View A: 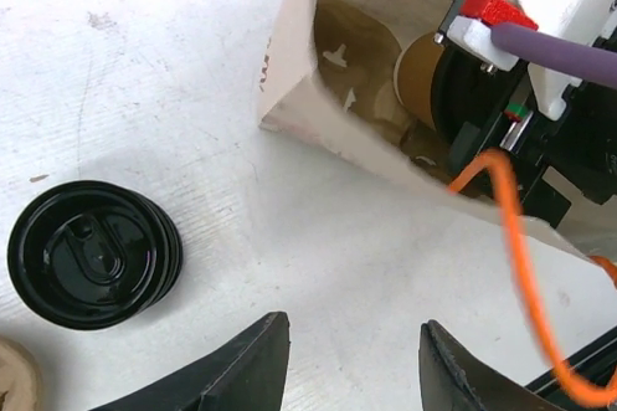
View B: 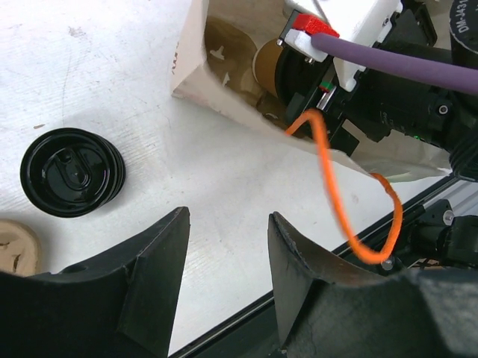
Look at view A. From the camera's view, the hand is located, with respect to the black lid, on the right.
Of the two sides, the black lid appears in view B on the left.
